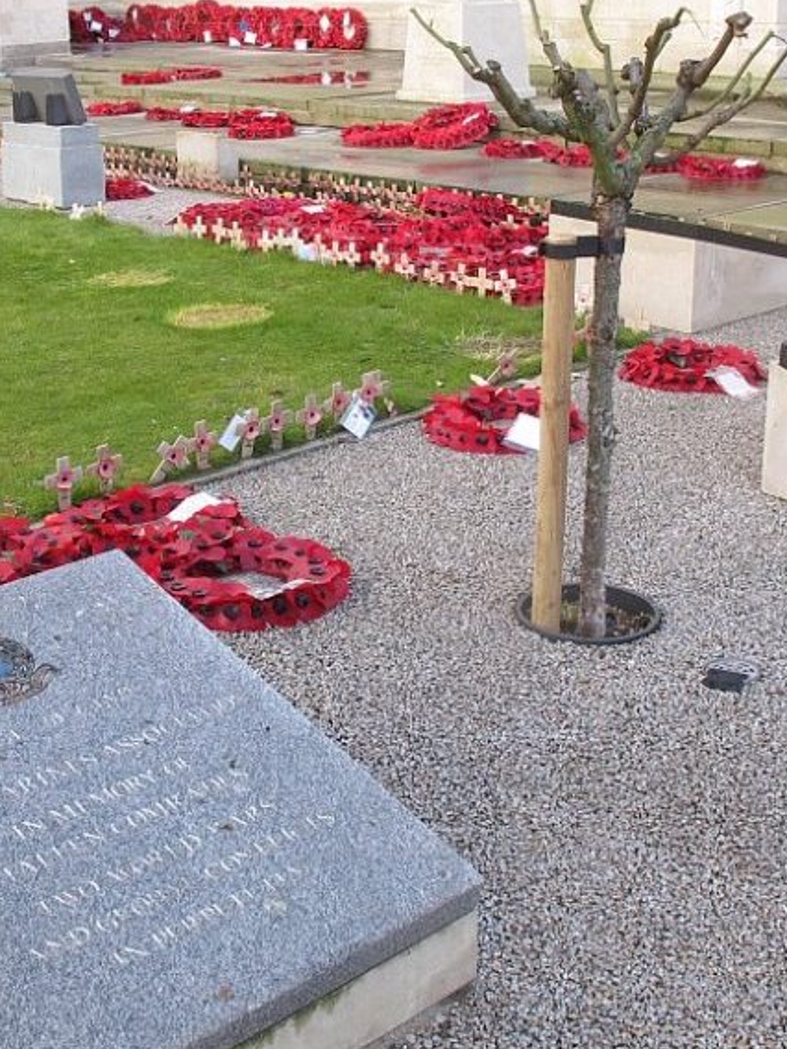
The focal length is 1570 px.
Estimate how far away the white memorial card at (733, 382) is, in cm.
832.0
